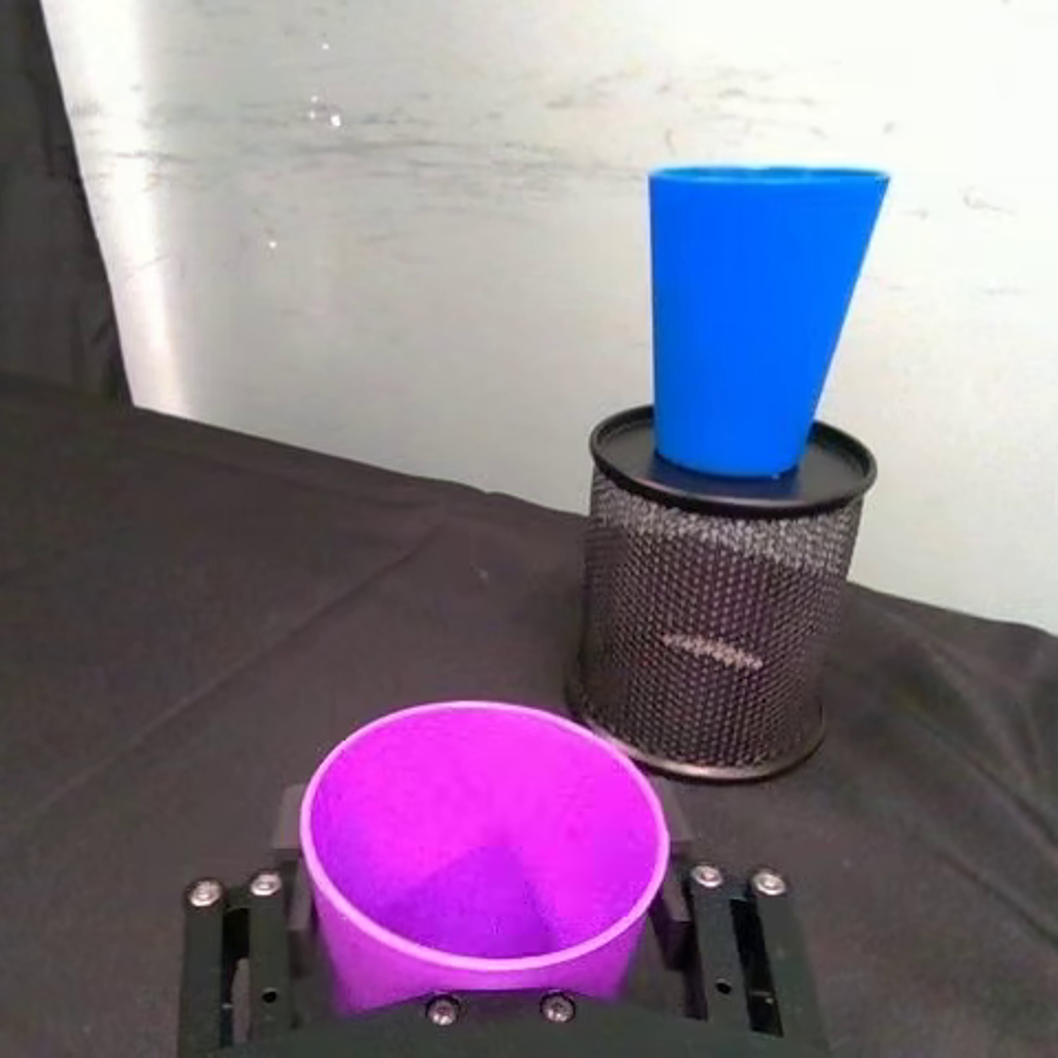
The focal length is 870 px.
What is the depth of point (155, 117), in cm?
89.1
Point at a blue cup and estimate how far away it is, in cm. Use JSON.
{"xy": [763, 320], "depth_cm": 22.8}
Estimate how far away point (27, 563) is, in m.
0.413
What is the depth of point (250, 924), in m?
0.130
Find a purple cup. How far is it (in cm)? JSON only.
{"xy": [483, 847], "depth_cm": 16.4}
